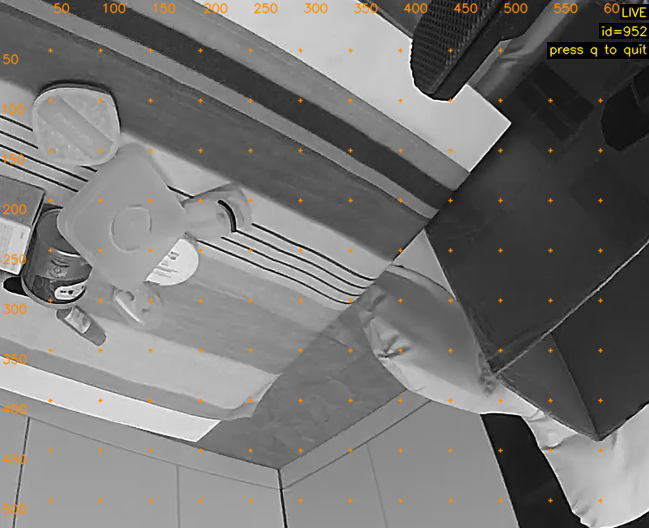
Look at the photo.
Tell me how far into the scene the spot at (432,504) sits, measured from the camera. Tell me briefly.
Looks like 132.1 cm.
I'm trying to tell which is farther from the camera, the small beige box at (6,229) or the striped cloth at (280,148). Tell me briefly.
The striped cloth is further away.
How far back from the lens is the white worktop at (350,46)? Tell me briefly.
Around 36.1 cm.
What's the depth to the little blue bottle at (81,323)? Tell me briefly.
It's 46.0 cm away.
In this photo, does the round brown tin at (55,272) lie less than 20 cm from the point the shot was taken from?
no
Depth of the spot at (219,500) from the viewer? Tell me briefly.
I'd estimate 149.3 cm.
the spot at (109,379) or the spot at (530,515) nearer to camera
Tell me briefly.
The spot at (109,379).
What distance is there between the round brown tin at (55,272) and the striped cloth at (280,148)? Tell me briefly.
Just about 19.8 cm.
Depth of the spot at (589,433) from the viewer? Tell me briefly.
I'd say 50.5 cm.
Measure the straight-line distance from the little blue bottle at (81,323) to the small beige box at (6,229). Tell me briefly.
It comes to 15.1 cm.
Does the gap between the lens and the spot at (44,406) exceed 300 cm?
no
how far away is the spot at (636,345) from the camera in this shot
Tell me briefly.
It's about 53.4 cm away.
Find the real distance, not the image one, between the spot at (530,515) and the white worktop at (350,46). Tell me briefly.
Estimated: 117.3 cm.
